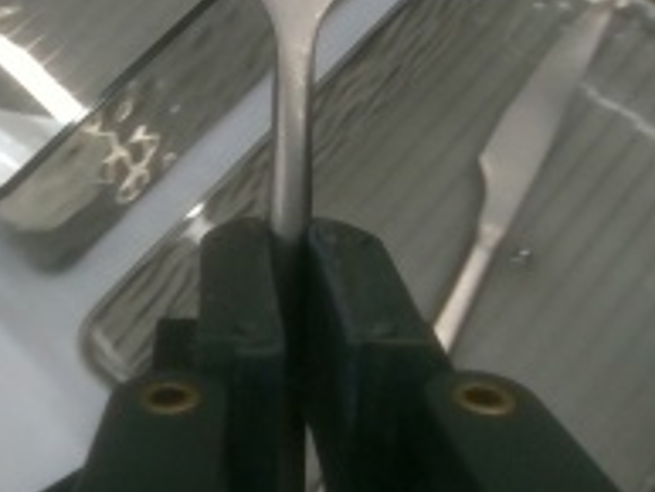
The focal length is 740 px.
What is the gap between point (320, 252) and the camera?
8.5cm

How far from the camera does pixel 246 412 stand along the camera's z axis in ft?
0.231

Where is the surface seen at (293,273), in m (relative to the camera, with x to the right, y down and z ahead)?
(-0.004, 0.003, 0.088)

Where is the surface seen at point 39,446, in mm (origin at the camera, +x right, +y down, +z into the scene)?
(-97, 68, 239)

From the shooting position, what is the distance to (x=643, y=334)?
0.905 ft

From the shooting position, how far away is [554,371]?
0.877 ft

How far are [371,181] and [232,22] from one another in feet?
0.269

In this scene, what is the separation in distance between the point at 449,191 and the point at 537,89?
2.28 inches

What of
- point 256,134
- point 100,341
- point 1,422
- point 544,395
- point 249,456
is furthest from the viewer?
point 256,134

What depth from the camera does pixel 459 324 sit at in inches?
10.42

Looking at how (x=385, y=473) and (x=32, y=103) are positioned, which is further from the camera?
(x=32, y=103)

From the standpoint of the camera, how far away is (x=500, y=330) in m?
0.270

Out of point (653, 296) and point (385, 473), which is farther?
point (653, 296)

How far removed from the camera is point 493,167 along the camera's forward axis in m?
0.288

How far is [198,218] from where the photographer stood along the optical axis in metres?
0.193

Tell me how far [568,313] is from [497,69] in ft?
0.330

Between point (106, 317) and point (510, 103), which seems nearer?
point (106, 317)

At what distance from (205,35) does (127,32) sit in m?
0.084

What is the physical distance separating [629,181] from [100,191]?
196 millimetres

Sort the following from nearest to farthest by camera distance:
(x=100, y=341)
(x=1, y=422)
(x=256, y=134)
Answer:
(x=100, y=341), (x=1, y=422), (x=256, y=134)

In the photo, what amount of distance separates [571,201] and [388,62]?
92 millimetres

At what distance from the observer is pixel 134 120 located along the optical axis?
223 millimetres

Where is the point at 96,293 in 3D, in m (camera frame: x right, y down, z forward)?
(-0.083, 0.017, 0.258)
